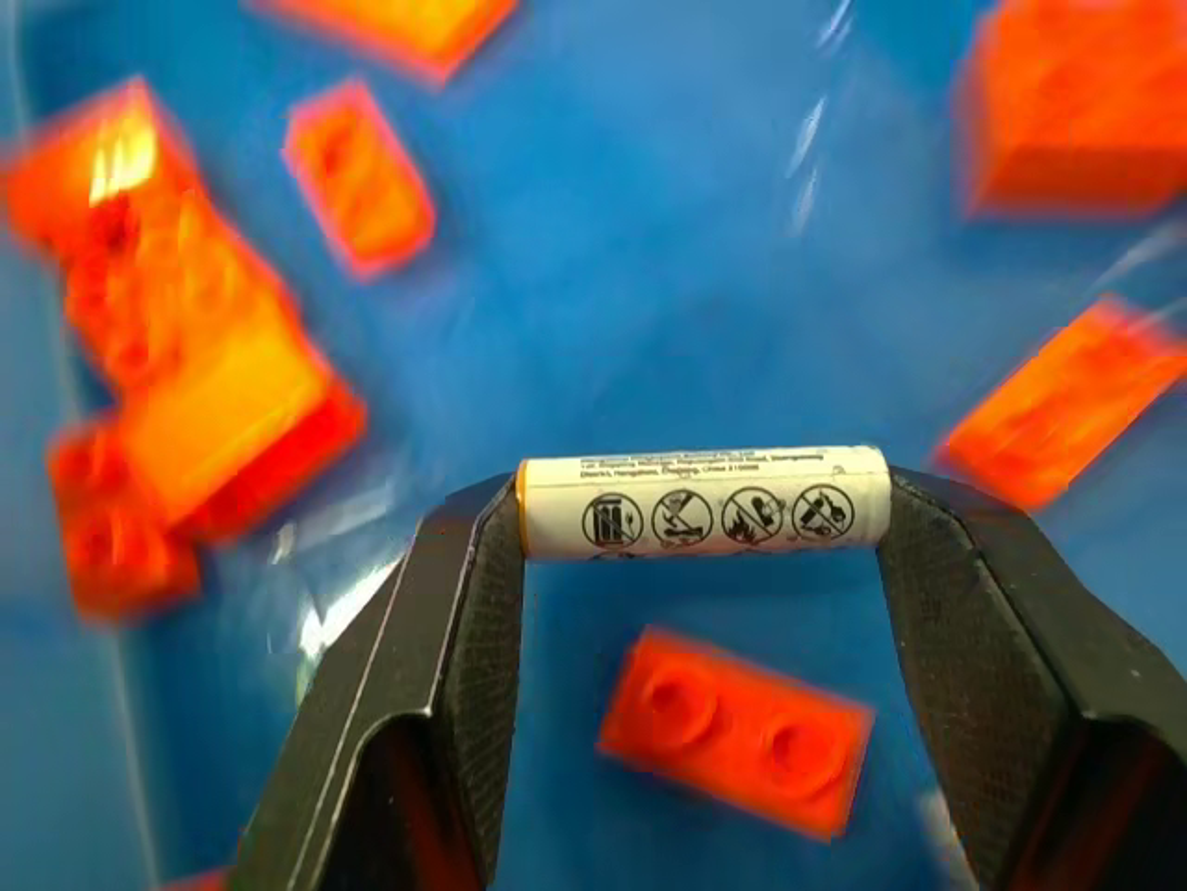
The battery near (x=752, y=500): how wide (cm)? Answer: 1.3 cm or so.
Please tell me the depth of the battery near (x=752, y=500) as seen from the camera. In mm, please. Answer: That's 95 mm.
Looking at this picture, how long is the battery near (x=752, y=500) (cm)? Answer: That's around 4.8 cm.
